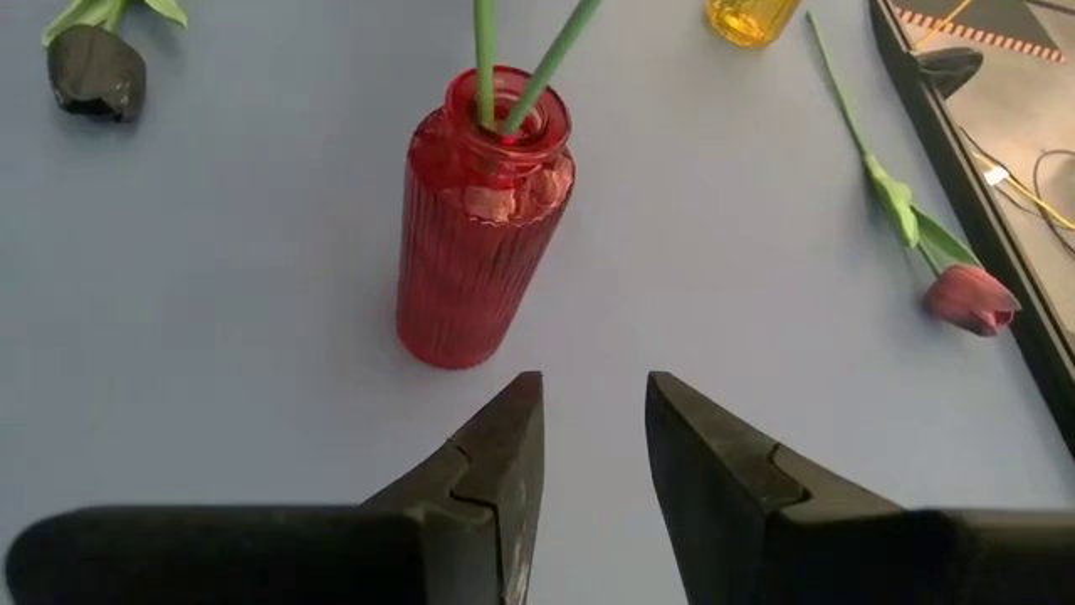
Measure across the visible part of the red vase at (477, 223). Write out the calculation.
Actual span ≈ 4.5 cm
Edge pixels: (405, 207), (548, 240)
Span in pixels = √((548 − 405)² + (240 − 207)²) = 147 px
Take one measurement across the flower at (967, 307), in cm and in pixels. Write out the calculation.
Actual span ≈ 3.6 cm
Edge pixels: (954, 325), (992, 276)
Span in pixels = √((992 − 954)² + (325 − 276)²) = 62 px
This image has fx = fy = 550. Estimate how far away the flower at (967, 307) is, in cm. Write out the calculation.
Distance = focal length × actual span ÷ span in pixels = 550 × 3.6 ÷ 62 = 31.9 cm
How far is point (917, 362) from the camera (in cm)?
32.7
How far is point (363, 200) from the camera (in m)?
0.275
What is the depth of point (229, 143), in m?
0.269
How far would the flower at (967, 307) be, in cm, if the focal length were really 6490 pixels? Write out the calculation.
Distance = focal length × actual span ÷ span in pixels = 6490 × 3.6 ÷ 62 = 376.8 cm
